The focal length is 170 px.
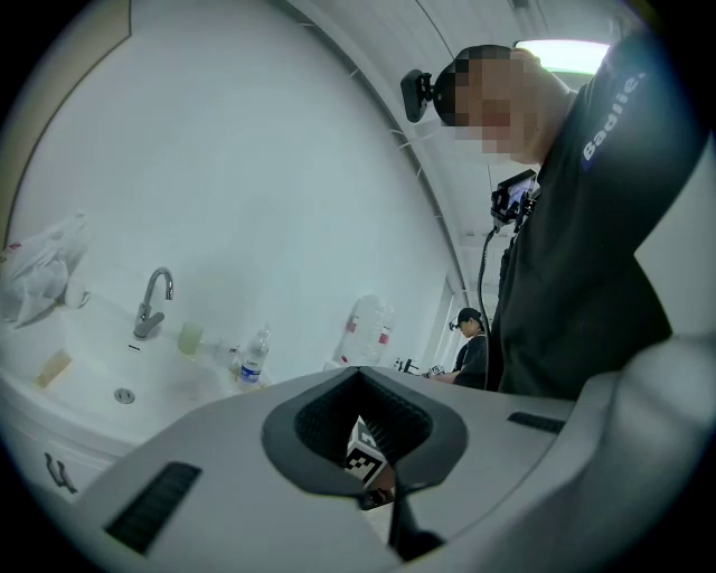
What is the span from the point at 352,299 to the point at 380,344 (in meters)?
0.34

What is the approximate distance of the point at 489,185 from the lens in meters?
1.44

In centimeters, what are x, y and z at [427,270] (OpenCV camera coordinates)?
(85.4, -21.9, 193.6)

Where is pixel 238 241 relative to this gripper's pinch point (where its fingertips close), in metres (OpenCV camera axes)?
(-0.485, -0.245, 0.479)

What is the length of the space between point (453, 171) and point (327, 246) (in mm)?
1769

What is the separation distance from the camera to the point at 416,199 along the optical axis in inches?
64.11

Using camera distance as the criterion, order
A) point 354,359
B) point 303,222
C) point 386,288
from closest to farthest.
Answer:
point 303,222
point 354,359
point 386,288

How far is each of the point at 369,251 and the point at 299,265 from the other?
55.3 cm

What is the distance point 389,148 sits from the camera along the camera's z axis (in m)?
1.23

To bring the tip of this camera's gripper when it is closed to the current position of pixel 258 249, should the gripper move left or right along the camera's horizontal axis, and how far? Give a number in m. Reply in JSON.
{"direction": "left", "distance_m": 0.428}

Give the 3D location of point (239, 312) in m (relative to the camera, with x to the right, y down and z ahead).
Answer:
(-0.494, 0.103, 0.628)

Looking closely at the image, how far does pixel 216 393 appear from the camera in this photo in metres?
0.40

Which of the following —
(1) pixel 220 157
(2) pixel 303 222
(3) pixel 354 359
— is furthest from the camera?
(3) pixel 354 359

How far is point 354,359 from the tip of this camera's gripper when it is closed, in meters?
0.95

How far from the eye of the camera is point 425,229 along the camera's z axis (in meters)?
1.82

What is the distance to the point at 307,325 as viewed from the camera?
884mm

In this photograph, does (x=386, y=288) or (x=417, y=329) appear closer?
(x=386, y=288)

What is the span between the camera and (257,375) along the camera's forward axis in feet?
1.51

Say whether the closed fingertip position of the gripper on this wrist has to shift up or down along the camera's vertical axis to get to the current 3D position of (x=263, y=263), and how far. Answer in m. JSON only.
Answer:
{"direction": "up", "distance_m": 0.163}

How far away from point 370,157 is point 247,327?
135.5 cm

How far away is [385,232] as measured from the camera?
129.2 centimetres

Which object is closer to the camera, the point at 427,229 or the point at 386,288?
the point at 386,288

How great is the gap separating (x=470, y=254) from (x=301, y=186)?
2.99 meters

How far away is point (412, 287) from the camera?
1696mm

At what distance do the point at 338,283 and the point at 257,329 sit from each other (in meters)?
0.51

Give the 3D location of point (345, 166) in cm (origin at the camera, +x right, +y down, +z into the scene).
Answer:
(-7.4, -76.8, 92.3)
